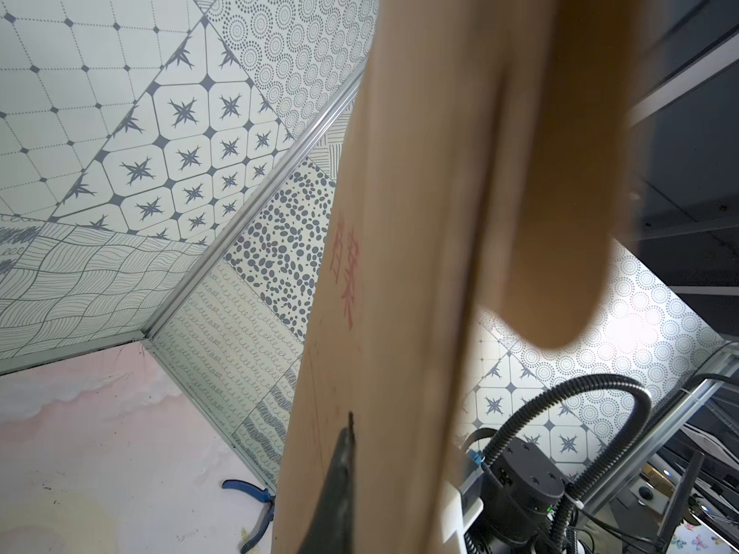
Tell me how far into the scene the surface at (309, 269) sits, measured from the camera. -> 794 millimeters
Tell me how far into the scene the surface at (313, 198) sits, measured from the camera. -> 794 millimeters
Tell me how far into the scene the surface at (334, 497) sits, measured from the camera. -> 69 millimeters
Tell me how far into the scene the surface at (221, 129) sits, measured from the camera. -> 549 millimeters
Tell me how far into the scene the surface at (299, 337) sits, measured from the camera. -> 796 millimeters
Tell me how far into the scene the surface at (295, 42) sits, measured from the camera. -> 548 millimeters
